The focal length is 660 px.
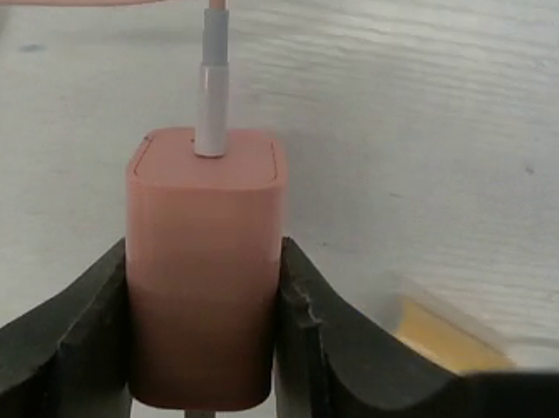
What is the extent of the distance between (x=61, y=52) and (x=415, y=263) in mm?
143

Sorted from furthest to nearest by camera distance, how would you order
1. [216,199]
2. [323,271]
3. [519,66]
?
[323,271], [519,66], [216,199]

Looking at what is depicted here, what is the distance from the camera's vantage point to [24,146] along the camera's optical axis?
234mm

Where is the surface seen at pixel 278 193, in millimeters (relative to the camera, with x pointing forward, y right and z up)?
(107, 0, 3)

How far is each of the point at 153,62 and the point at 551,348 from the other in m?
0.17

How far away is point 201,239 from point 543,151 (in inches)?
5.73

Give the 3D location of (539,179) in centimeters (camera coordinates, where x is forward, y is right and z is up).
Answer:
(21.4, 8.3, 1.0)

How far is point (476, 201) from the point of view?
0.714ft

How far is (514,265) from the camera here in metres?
0.22

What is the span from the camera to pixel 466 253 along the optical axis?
0.727 ft

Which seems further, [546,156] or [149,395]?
[546,156]

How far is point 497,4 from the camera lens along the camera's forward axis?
8.10 inches

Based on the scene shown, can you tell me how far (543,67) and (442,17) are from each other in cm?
3.5

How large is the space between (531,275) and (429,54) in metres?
0.08

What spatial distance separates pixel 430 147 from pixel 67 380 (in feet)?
0.53

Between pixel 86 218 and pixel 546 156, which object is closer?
pixel 546 156

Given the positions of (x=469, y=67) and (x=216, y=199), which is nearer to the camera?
(x=216, y=199)

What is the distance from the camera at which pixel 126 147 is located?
0.23 m

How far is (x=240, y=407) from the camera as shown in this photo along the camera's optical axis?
0.12 metres

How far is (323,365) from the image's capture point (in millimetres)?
81

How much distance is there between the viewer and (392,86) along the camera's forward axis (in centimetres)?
21.4

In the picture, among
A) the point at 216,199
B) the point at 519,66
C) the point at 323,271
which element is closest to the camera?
the point at 216,199

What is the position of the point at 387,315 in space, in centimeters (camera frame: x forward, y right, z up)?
(22.9, 3.7, -3.6)
